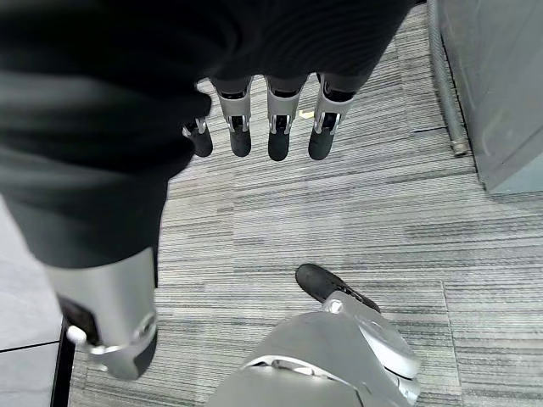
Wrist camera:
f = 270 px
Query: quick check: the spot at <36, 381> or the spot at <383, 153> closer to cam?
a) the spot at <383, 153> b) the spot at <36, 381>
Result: a) the spot at <383, 153>
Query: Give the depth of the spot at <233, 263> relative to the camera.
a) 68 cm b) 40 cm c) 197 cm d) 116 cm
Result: a) 68 cm
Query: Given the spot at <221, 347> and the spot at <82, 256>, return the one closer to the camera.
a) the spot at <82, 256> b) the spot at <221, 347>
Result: a) the spot at <82, 256>
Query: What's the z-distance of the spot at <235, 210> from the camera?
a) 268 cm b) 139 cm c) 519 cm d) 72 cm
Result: d) 72 cm
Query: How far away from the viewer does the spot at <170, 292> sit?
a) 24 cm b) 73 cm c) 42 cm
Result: b) 73 cm
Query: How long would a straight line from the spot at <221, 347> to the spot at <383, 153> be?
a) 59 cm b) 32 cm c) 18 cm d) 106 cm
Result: a) 59 cm
